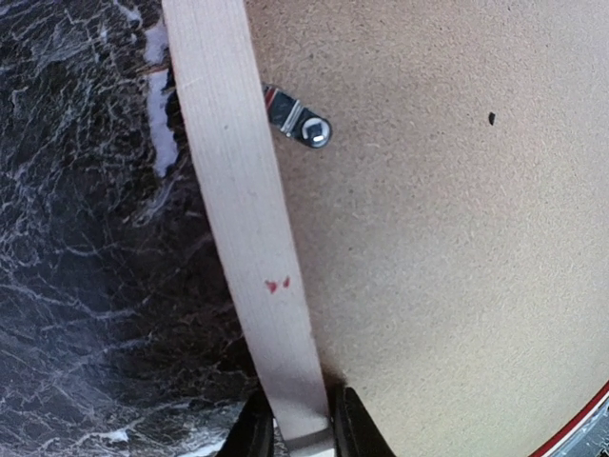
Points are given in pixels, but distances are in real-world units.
how far is it point (395, 367) to point (427, 68) Answer: Best guess: 9.2 cm.
Which of these two is further from the camera: point (126, 97), point (395, 367)? Answer: Point (395, 367), by depth.
What's the camera's distance to point (174, 254)? Answer: Its depth is about 8.0 cm.
What's the camera's distance to point (108, 147)? Answer: 6.9 cm.
How much distance separates the camera from point (427, 68)? Answer: The camera is 7.5 cm from point (427, 68).
More than 6 cm between the camera and point (79, 271)? Return a boolean. Answer: True
